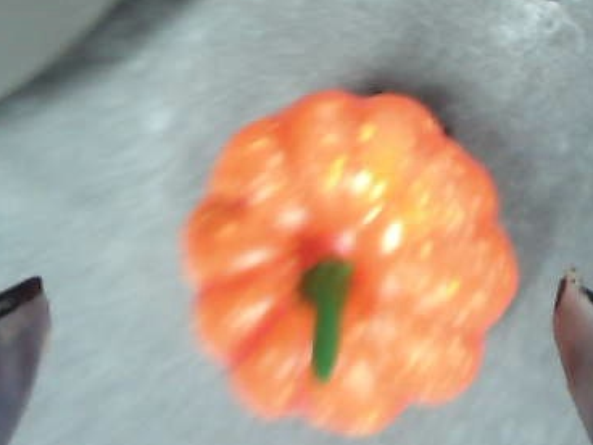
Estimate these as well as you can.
how wide the pumpkin is? I'd put it at 7.8 centimeters.
Checking: how far is the pumpkin from my camera right now? 16.6 centimeters from the camera.
